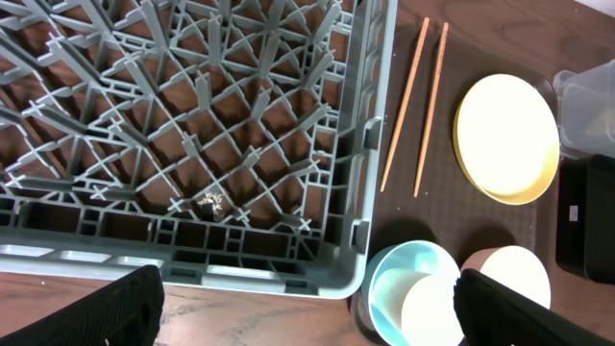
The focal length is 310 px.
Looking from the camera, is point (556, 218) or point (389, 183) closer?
point (389, 183)

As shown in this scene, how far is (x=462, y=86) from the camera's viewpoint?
442mm

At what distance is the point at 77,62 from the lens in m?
0.256

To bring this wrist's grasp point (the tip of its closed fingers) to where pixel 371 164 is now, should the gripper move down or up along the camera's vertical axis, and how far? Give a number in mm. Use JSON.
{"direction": "up", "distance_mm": 42}

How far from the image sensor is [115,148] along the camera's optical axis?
31.0cm

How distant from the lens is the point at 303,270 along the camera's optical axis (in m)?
0.314

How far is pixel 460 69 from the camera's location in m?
0.444

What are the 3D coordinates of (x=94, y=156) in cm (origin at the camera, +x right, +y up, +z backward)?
(-20.9, 1.7, -30.1)

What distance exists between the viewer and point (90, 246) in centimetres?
26.2

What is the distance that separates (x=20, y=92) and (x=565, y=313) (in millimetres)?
740

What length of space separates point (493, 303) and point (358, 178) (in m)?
0.227

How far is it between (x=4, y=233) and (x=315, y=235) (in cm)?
28.3

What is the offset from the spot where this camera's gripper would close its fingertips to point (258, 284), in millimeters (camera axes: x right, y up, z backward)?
(-40, -54, -151)

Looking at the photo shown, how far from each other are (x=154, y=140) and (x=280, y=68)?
0.159 metres

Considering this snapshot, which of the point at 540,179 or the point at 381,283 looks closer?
the point at 381,283

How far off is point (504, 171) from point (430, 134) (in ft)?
0.435

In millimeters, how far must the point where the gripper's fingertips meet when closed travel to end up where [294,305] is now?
283

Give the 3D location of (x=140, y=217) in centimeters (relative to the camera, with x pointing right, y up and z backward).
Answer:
(-16.7, -4.4, -30.7)

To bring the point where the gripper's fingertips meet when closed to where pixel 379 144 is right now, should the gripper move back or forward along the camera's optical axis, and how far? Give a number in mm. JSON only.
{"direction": "forward", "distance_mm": 193}

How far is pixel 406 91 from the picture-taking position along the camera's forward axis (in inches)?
16.07

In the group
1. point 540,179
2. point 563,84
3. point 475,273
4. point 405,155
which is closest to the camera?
point 475,273

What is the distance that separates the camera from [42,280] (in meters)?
0.288

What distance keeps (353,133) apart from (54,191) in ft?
0.949

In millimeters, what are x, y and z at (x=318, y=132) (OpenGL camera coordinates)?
(10, 49, -368)

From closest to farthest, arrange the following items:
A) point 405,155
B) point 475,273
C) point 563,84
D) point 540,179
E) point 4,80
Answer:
point 475,273, point 4,80, point 405,155, point 540,179, point 563,84

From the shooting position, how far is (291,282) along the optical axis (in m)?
0.270
